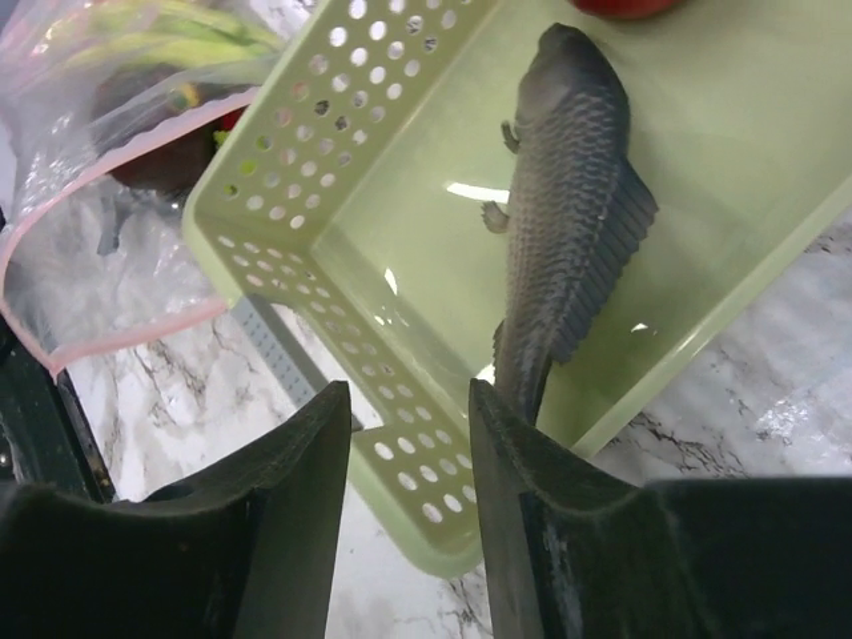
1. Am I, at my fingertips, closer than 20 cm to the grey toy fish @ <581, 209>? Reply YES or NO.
YES
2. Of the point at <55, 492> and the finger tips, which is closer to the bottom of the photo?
the point at <55, 492>
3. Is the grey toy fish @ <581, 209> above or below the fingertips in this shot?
above
